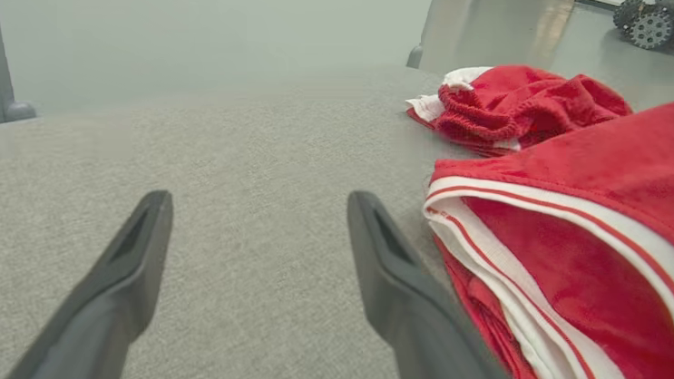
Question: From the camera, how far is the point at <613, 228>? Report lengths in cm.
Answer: About 21.4 cm.

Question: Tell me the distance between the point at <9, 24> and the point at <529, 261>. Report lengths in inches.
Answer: About 26.6 in.

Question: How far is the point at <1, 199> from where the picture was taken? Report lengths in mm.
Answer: About 235 mm.

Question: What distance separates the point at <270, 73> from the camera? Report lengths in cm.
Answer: About 92.3 cm.

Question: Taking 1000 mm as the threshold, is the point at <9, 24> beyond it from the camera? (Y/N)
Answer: N.

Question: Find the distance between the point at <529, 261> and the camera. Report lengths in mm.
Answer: About 247 mm.

